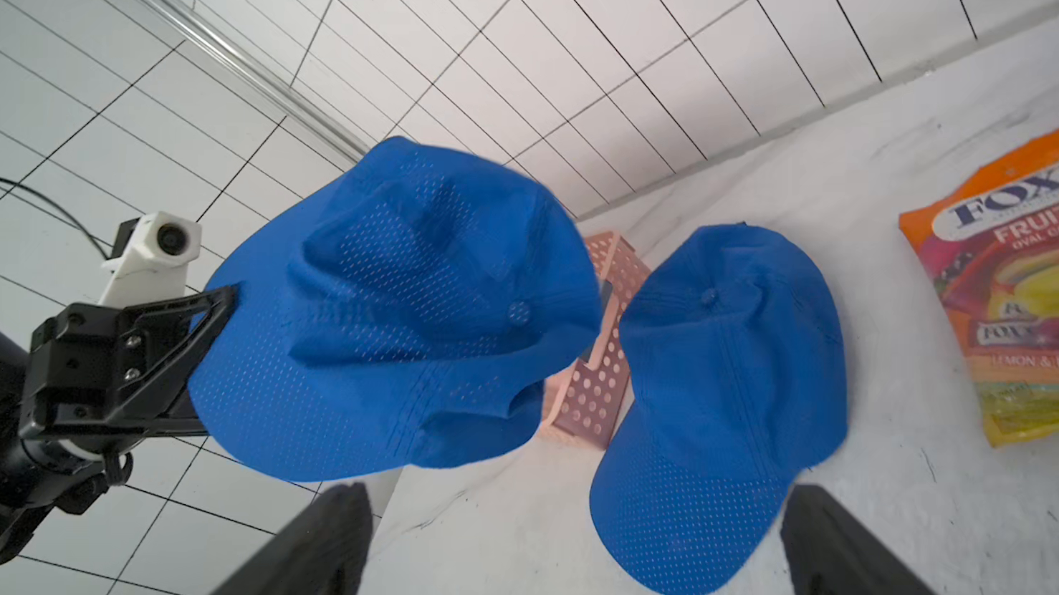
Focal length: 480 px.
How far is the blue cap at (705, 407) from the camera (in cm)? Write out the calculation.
True size: about 26.5 cm
Edges: (601, 538), (817, 269)
Size in pixels = sqrt((817 - 601)^2 + (538 - 269)^2) = 345 px
Depth = focal length * true size / size in pixels = 480 * 26.5 / 345 = 36.9 cm
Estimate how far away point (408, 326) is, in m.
0.24
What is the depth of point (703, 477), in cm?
35.9
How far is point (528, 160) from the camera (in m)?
0.77
